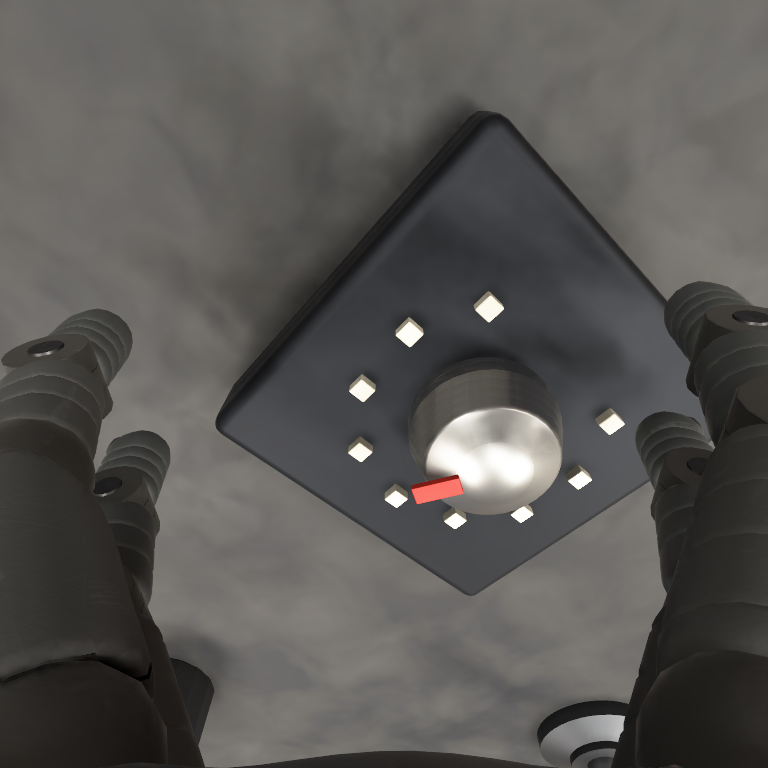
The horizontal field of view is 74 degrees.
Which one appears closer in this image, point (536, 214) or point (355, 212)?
point (536, 214)

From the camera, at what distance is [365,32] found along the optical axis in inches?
5.52

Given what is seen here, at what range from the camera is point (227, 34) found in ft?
0.46

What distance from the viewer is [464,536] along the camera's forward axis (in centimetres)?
19.3

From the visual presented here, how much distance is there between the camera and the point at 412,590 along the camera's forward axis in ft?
0.83

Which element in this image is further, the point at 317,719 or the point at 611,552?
the point at 317,719

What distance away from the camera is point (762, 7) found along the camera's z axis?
136 millimetres

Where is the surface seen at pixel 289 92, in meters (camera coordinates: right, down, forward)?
(-0.027, -0.084, 0.148)

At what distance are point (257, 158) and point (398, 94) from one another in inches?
1.82

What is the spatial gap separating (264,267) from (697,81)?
0.14 metres

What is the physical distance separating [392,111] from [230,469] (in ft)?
0.49

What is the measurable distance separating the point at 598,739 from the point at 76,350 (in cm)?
34.3

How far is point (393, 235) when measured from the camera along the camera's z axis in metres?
0.14

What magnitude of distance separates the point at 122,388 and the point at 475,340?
5.41 inches

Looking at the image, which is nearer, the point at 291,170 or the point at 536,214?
the point at 536,214

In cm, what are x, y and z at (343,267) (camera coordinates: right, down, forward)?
(-1.2, -3.6, 15.5)

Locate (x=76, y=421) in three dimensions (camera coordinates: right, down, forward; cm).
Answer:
(-5.2, 0.6, 8.7)

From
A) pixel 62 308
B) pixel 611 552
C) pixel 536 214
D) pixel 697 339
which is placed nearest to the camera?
pixel 697 339

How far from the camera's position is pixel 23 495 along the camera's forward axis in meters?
0.06

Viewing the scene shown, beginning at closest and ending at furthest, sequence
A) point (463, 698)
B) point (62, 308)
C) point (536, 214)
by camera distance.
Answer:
1. point (536, 214)
2. point (62, 308)
3. point (463, 698)

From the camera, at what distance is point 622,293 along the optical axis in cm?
14.5

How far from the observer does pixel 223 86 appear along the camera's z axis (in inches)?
5.79

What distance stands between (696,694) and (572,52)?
0.516 feet
